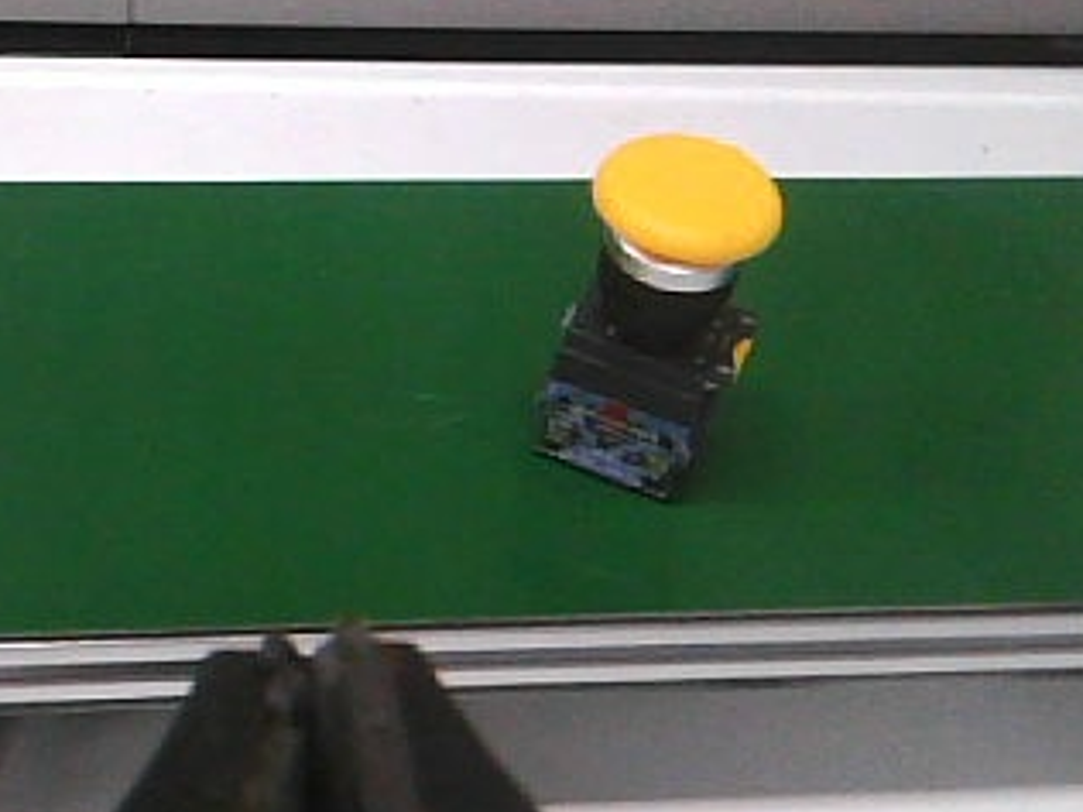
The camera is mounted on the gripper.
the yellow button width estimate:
3.7 centimeters
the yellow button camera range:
33.5 centimeters
